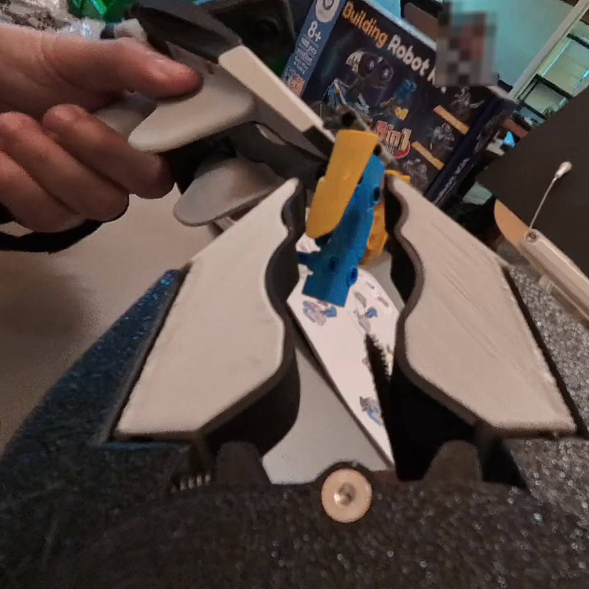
Of the spot at pixel column 305, row 96 and the spot at pixel column 508, row 295, which lies nearer to the camera? the spot at pixel column 508, row 295
Is the spot at pixel column 355, row 32 less than 20 centimeters away from where the picture was taken? no
I want to know how far the spot at pixel column 301, row 116 is from the spot at pixel column 21, row 587. 13.5 centimeters
Tell me how far into the scene the spot at pixel column 158, row 269 sits, measured from the camera. 31.6 centimeters
Which is nearer to us in this shot, the spot at pixel column 140, row 160 or the spot at pixel column 21, row 587? the spot at pixel column 21, row 587
The spot at pixel column 301, row 116 — depth? 14.7 centimeters
Compute the norm of the vector from the spot at pixel column 508, row 295 to the spot at pixel column 140, row 160. 16.7 centimeters
How far would I have to move to get from the spot at pixel column 355, row 32 to the spot at pixel column 305, row 96 in a straight line? 11.6 centimeters
